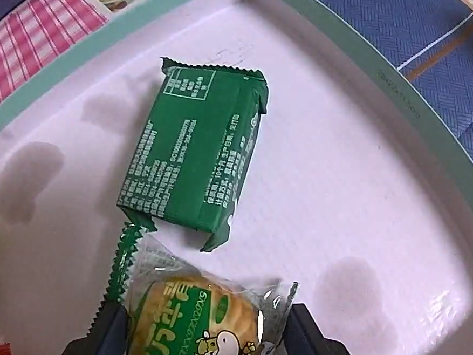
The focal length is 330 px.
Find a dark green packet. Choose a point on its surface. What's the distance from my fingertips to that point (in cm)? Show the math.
Where the fingertips would meet: at (203, 311), depth: about 12.9 cm
Dark green packet: at (193, 151), depth: about 12.2 cm
Forward = object depth - fingertip depth = 12.2 - 12.9 = -0.7 cm
Right of the fingertips: about -0.4 cm
Down from the fingertips: about -6.2 cm
Straight-line distance = sqrt(forward^2 + right^2 + down^2) = sqrt((-0.7)^2 + (-0.4)^2 + (-6.2)^2) = 6.3 cm
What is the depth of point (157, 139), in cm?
12.7
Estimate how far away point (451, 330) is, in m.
0.11
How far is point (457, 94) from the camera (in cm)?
13.2
